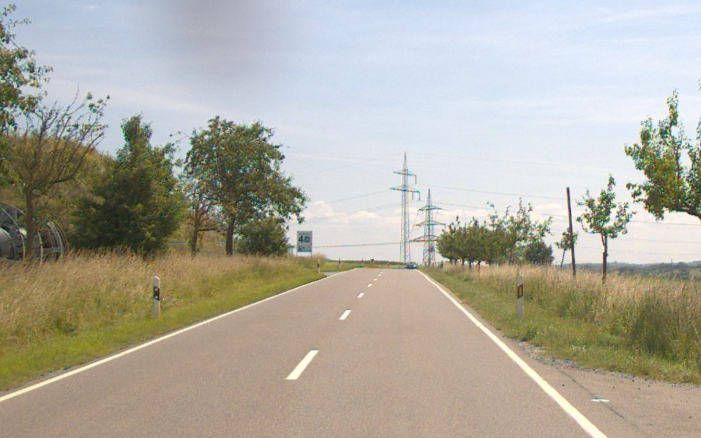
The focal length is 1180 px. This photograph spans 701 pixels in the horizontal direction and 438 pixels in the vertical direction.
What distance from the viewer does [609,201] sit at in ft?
102

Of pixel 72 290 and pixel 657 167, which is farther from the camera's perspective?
pixel 72 290

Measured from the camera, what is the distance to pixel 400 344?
766 inches

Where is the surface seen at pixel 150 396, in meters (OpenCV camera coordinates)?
(-2.14, 1.83, 12.86)

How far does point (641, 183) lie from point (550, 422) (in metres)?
10.8

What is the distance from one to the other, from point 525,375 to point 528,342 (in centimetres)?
581

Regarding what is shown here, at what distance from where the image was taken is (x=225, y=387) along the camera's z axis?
13609 millimetres

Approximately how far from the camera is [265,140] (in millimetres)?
61917

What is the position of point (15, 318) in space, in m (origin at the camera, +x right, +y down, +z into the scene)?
(-5.57, 1.59, 20.13)

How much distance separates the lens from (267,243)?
72.6 m

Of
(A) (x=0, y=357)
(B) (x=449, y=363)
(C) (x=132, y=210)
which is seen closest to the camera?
(B) (x=449, y=363)

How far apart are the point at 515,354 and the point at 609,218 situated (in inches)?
563

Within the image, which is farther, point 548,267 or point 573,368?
point 548,267

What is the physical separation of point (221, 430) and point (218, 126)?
178 feet

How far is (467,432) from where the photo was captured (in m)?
10.1

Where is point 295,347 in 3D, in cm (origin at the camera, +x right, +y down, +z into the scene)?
(-86, 196, 1891)

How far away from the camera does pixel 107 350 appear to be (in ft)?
62.9

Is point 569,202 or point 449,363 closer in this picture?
point 449,363

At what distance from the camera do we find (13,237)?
32.1m

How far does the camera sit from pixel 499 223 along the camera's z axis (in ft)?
202

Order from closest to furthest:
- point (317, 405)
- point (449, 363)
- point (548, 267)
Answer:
point (317, 405), point (449, 363), point (548, 267)

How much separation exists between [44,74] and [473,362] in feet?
27.9

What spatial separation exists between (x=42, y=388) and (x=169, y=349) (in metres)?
5.34
